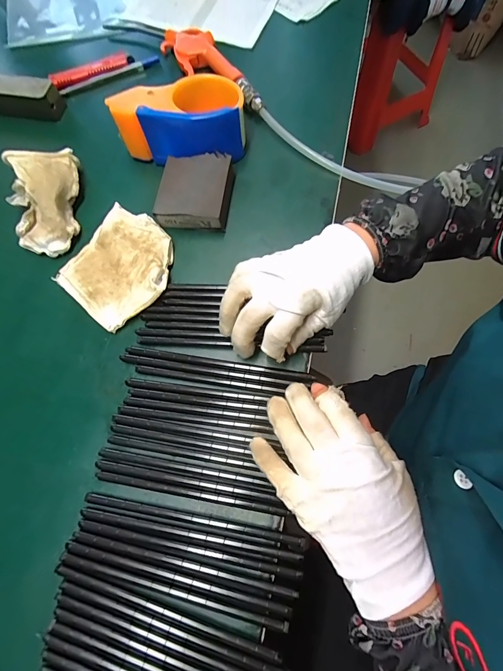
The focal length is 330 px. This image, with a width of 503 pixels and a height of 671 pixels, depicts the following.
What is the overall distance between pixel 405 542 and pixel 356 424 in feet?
0.256

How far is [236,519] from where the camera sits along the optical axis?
0.259m

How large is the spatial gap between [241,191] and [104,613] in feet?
1.292

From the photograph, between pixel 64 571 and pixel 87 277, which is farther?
pixel 87 277

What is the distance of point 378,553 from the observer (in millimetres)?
207

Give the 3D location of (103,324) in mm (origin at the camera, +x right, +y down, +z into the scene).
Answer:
(-138, -11, 322)

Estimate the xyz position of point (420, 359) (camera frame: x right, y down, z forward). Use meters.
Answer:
(0.583, 0.081, 1.087)

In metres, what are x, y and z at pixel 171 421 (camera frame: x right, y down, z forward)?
(-0.066, 0.072, 0.284)

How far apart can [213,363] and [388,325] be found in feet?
3.032

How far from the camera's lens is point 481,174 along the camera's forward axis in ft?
0.860

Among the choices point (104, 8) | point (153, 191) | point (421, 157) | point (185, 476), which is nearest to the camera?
point (185, 476)

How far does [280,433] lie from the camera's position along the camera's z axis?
0.793ft

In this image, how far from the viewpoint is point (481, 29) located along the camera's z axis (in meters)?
1.384

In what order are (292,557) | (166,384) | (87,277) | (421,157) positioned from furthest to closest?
(421,157)
(87,277)
(166,384)
(292,557)

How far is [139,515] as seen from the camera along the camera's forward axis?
0.867 feet

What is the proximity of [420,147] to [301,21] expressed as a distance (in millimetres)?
1165

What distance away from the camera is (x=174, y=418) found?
0.284m

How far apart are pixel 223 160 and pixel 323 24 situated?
0.295 metres

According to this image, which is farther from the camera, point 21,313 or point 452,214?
point 21,313

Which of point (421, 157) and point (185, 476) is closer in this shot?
point (185, 476)

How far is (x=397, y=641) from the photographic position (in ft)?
0.633

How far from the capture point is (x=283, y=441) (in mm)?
239

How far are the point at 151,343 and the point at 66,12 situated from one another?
2.025 ft
